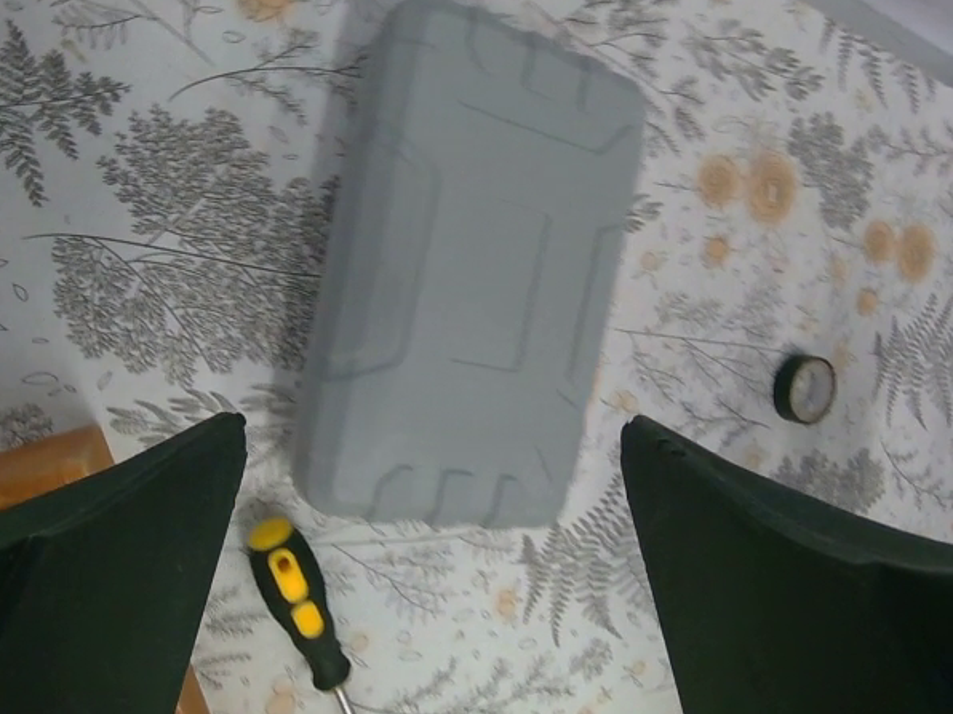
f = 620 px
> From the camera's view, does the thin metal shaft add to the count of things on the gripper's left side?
Yes.
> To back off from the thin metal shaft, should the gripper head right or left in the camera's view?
Right.
